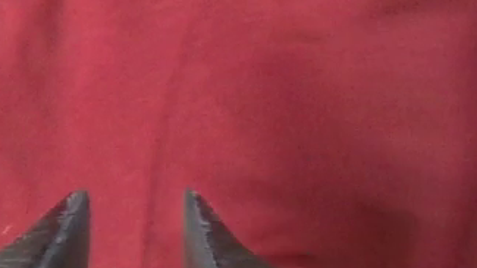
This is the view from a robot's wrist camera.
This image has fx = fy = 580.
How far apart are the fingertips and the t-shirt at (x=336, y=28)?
100 mm
